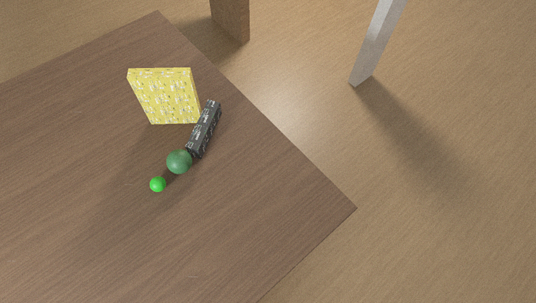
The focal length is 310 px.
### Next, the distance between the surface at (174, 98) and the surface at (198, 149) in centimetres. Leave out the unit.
15.8

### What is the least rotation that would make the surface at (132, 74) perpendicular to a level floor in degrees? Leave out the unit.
88

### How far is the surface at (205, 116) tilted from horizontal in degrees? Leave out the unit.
0

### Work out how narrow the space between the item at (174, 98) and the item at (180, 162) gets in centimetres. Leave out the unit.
11.7

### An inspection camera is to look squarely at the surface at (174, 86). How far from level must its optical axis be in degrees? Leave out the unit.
0

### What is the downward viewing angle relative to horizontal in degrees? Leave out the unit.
62

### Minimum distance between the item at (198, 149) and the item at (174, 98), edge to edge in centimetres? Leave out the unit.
0.7

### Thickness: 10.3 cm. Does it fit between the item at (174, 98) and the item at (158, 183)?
Yep.

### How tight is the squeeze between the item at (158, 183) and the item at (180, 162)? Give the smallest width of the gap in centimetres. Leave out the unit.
2.8

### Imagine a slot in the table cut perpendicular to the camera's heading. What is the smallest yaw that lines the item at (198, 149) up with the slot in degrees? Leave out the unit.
74

